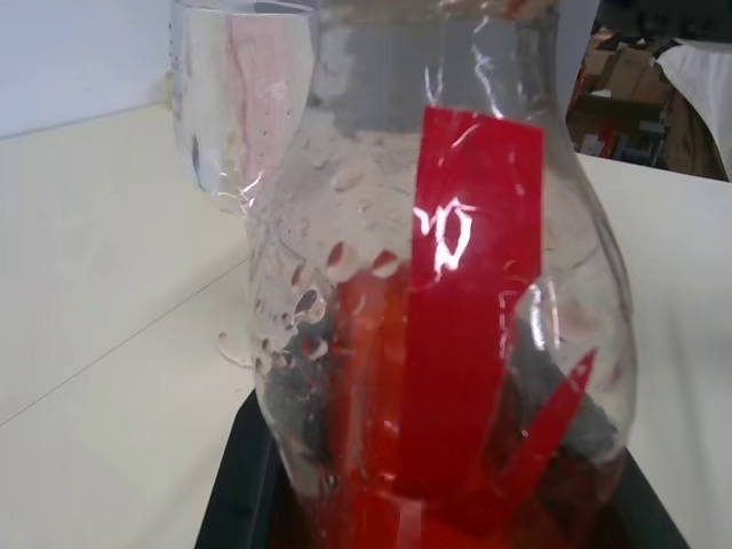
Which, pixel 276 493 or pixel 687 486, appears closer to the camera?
pixel 276 493

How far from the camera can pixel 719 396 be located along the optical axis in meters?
0.262

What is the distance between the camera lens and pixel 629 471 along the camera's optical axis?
6.7 centimetres

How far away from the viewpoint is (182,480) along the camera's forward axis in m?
0.203

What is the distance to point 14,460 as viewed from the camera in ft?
0.678

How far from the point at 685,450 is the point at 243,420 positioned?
25.6 centimetres

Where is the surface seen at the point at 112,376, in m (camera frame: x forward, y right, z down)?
(0.250, -0.142, 0.056)

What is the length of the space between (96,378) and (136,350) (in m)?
0.026

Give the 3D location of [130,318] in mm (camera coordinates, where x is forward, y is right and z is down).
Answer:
(292, -153, 27)

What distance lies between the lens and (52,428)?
0.221 m

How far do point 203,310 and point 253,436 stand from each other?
0.254 m

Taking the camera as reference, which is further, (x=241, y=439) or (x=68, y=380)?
(x=68, y=380)

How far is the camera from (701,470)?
22.2 cm

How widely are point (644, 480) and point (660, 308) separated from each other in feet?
1.020

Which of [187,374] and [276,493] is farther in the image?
[187,374]

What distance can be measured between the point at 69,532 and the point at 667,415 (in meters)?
0.299

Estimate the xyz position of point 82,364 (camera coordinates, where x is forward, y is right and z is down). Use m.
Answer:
(0.257, -0.163, 0.051)

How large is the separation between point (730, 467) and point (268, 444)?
0.266 meters

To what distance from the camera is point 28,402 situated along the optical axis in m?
0.234

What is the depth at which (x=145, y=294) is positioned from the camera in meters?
0.313

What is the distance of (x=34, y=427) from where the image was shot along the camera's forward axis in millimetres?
221
